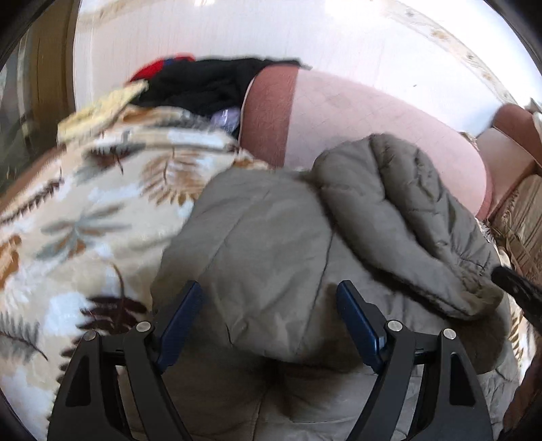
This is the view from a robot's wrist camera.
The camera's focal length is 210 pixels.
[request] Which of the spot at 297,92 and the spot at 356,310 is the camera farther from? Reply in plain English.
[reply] The spot at 297,92 sits farther back.
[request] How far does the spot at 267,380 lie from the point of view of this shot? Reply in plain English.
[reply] It's roughly 10.8 cm from the lens.
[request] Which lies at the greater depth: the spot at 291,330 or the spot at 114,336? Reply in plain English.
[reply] The farther one is the spot at 291,330.
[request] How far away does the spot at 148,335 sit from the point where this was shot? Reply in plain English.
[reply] I'd say 6.4 cm.
